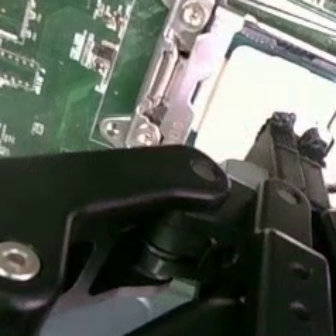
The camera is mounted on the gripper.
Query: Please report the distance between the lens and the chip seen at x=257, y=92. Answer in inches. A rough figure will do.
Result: About 7 in
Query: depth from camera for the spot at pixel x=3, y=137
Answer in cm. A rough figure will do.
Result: About 22 cm
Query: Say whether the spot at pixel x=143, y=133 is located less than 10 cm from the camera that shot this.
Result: No
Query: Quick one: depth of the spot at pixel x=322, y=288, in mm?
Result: About 87 mm
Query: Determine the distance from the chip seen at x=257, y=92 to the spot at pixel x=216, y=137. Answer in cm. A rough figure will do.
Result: About 2 cm
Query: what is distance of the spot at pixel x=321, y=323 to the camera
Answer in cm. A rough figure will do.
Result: About 8 cm
